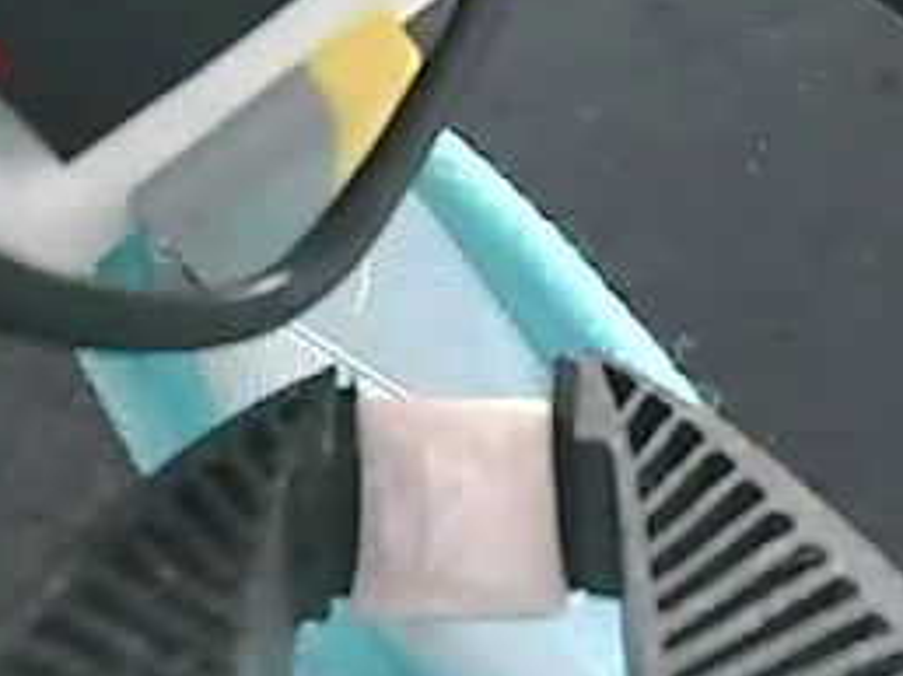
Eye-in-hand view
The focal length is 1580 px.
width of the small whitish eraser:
1.6 centimetres
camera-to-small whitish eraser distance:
13.2 centimetres
